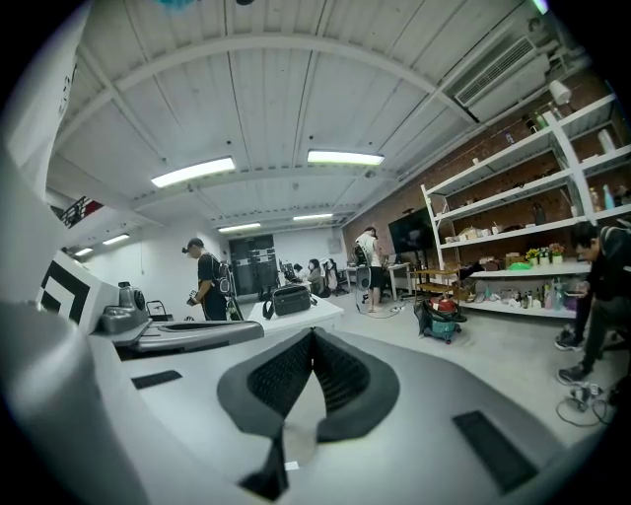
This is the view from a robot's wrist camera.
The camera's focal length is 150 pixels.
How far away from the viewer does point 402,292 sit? 3.21 meters
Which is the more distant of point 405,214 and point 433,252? Point 405,214
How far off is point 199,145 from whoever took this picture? 1.40 meters
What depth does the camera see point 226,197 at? 2.94 meters
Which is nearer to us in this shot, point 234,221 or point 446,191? Point 446,191
